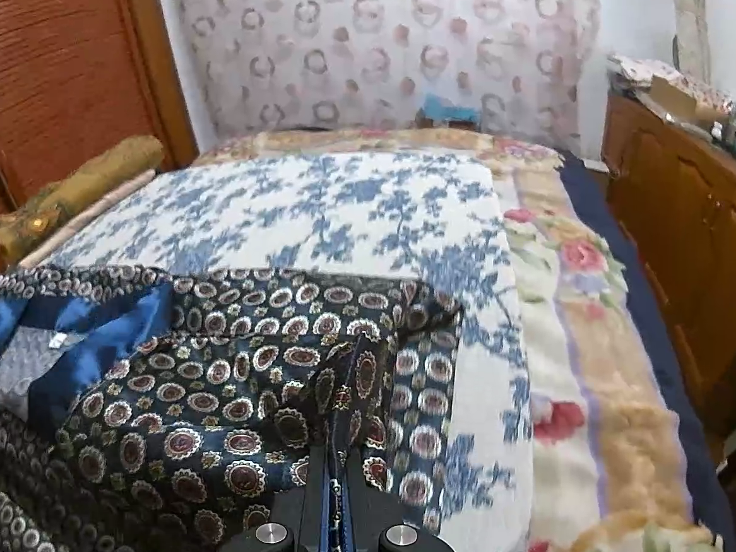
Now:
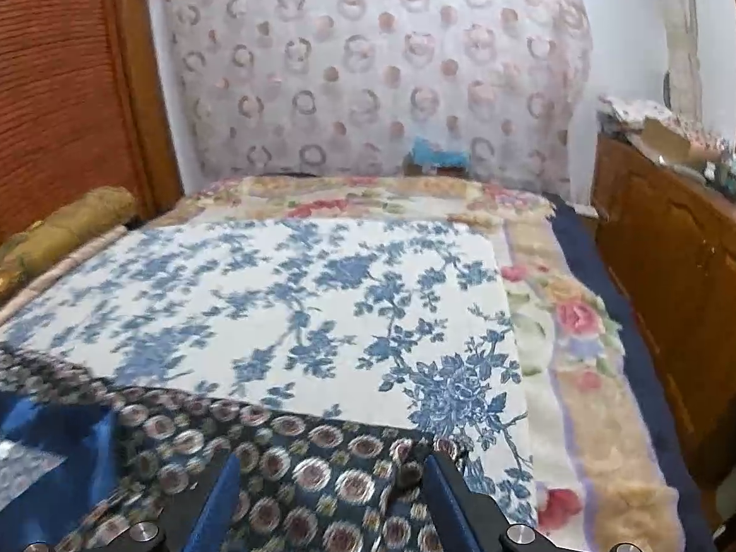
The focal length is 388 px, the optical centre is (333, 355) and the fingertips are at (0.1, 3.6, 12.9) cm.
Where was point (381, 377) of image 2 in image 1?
[391, 261]
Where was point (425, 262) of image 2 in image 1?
[429, 183]
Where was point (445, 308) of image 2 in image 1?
[446, 214]
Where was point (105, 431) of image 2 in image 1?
[158, 293]
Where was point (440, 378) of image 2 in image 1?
[441, 260]
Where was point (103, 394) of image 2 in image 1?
[156, 276]
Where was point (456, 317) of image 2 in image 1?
[456, 221]
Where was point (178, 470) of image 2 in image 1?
[221, 316]
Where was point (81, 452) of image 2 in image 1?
[135, 310]
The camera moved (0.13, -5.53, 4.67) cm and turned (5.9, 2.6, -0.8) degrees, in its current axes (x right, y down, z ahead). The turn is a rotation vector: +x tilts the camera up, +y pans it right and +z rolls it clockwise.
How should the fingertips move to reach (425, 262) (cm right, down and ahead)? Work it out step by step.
Same point in image 1: (429, 183)
Lens distortion: too large to triangulate
Estimated depth ≈ 34.9 cm
Right of the camera ≈ 8.6 cm
Down from the camera ≈ -8.7 cm
From the fingertips = (right, down, depth) − fingertips = (8.6, -8.7, 34.9) − (0.1, 3.6, 12.9) = (8.5, -12.3, 22.0) cm
Would closing now pinch that exact spot? no
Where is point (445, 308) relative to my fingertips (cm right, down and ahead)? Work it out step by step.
Same point in image 1: (446, 214)
Lens distortion: too large to triangulate
Estimated depth ≈ 29.4 cm
Right of the camera ≈ 8.8 cm
Down from the camera ≈ -3.6 cm
From the fingertips = (right, down, depth) − fingertips = (8.8, -3.6, 29.4) − (0.1, 3.6, 12.9) = (8.7, -7.2, 16.5) cm
Would closing now pinch that exact spot? no
